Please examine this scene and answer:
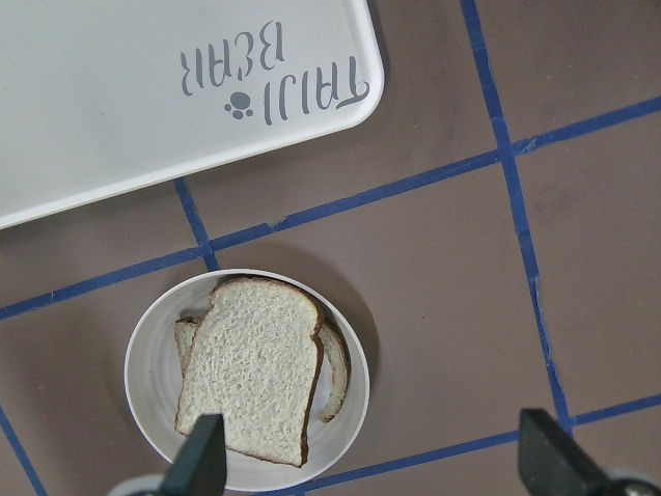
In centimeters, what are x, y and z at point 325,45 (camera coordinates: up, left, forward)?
(14.7, 0.4, 34.6)

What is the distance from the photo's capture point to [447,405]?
0.416 meters

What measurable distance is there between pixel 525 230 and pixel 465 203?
0.172 ft

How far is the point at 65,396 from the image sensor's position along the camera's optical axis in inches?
17.05

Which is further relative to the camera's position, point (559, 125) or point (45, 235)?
point (45, 235)

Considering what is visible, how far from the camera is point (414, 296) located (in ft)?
1.289

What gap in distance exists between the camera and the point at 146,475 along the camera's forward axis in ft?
1.479

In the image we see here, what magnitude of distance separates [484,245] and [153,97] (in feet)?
0.915

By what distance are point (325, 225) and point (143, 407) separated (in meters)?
0.218

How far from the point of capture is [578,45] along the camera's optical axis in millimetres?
339

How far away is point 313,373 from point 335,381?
32 mm

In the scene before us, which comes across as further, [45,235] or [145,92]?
[45,235]

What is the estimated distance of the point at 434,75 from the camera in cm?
34.9

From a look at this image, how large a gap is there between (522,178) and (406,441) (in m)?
0.247

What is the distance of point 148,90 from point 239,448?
286 millimetres

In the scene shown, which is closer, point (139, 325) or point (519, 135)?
point (519, 135)

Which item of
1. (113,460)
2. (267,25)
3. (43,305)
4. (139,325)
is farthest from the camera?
(113,460)

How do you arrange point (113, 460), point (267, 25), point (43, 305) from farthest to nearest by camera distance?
point (113, 460) > point (43, 305) > point (267, 25)

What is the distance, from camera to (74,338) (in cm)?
41.8

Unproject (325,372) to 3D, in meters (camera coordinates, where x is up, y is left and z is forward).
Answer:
(-0.101, 0.004, 0.392)

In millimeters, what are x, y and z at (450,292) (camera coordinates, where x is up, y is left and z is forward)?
(-36, -98, 390)

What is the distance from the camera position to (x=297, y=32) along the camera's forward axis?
1.132ft

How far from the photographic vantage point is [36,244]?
1.303ft
